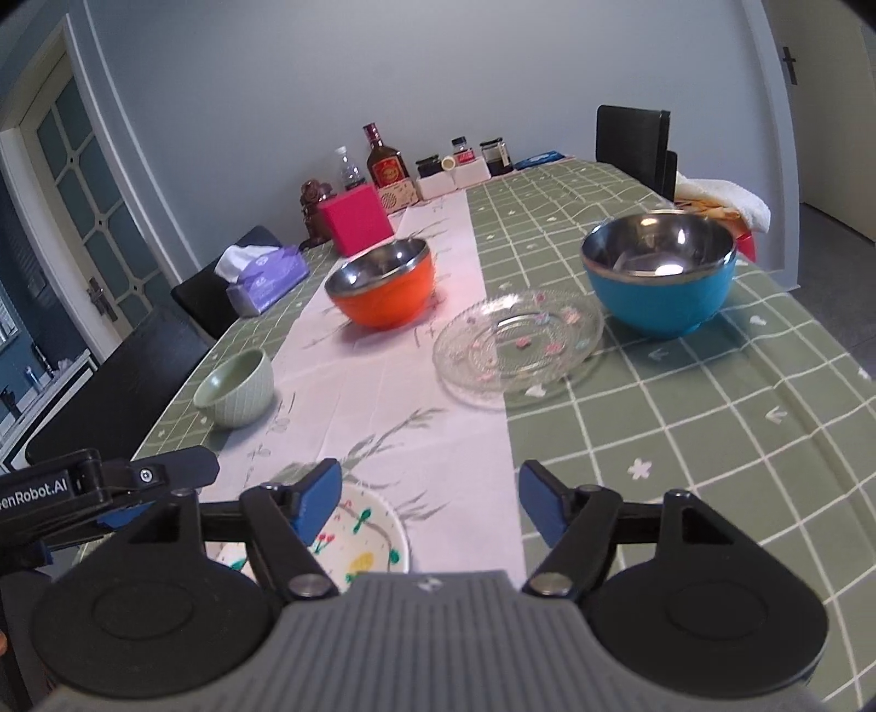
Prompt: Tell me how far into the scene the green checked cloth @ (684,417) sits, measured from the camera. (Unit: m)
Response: 0.222 m

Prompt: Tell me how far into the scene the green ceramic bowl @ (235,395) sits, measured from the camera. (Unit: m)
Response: 0.371 m

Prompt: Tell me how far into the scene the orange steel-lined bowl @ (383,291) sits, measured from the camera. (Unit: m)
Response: 0.413 m

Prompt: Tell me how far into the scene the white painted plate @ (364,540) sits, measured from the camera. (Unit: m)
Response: 0.228 m

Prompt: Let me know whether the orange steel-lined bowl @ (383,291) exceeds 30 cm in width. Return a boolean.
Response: false

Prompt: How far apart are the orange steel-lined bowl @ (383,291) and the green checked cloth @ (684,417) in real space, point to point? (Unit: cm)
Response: 30.2 cm

